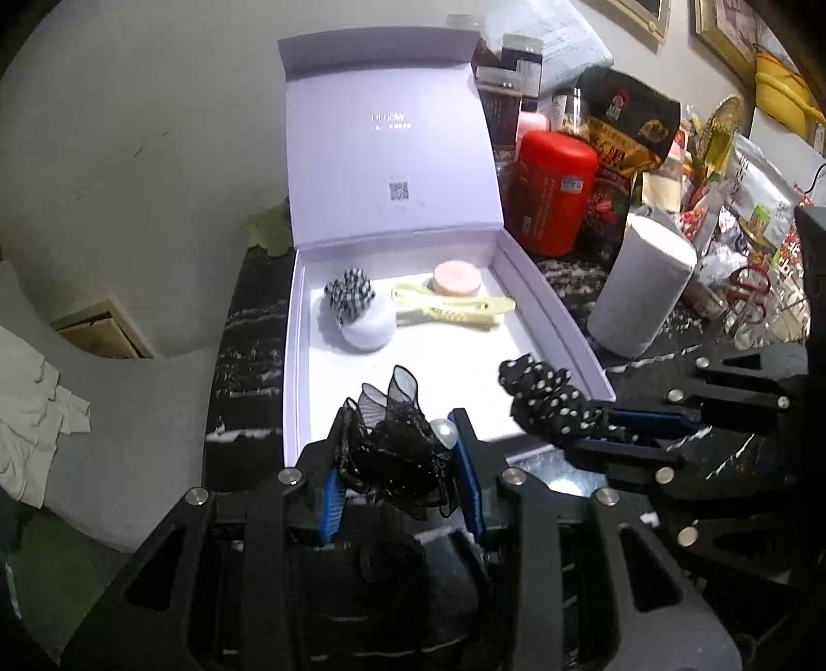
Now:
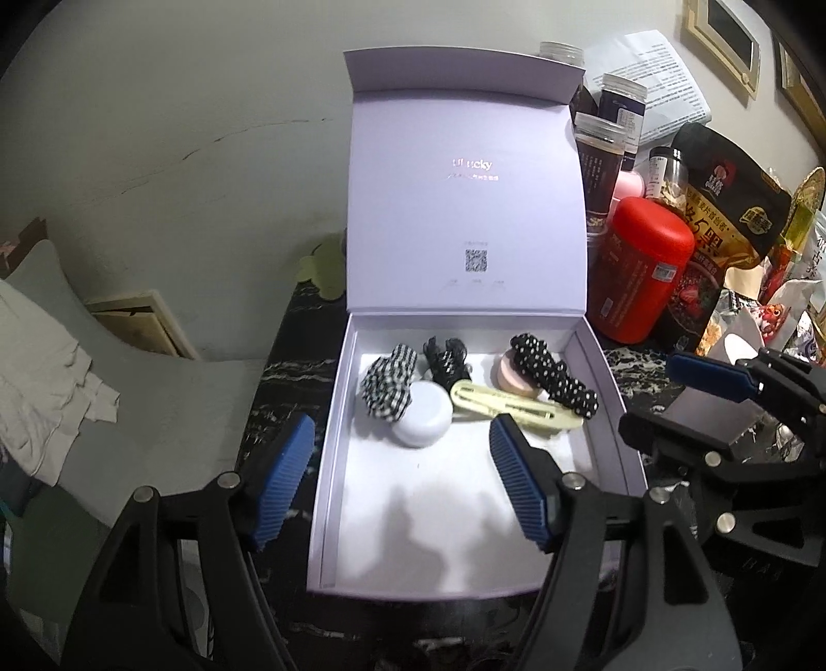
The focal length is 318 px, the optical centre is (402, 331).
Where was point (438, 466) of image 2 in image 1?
[392, 364]
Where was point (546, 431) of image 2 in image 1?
[485, 324]
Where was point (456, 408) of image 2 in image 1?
[399, 315]
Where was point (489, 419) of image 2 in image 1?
[431, 321]
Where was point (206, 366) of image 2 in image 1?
[167, 361]
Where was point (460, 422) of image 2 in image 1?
[404, 326]
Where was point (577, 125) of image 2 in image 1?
[479, 77]
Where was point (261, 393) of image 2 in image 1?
[225, 339]
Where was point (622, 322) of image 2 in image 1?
[543, 235]
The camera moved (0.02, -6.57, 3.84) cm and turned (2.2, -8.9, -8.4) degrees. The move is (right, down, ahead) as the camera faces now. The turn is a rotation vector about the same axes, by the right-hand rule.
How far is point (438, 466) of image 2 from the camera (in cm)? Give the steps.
Same point in image 1: (392, 364)
Lens distortion: too large to triangulate
Estimated depth: about 23.2 cm
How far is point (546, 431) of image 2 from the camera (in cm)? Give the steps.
Same point in image 1: (485, 324)
Lens distortion: too large to triangulate
Estimated depth: about 24.7 cm
